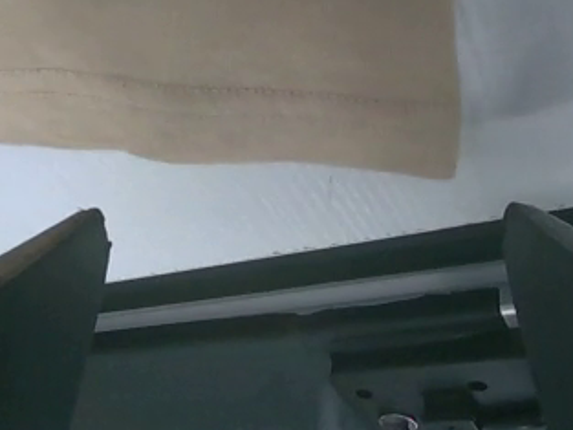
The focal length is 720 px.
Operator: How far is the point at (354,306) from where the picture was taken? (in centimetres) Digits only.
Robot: 23.6
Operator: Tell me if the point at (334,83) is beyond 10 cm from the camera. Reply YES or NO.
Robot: YES.
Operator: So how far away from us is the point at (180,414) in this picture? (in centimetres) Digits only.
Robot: 31.1
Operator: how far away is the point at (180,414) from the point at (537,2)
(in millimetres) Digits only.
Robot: 235
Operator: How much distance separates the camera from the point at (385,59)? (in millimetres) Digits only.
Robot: 153
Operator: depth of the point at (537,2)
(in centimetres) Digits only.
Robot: 13.5
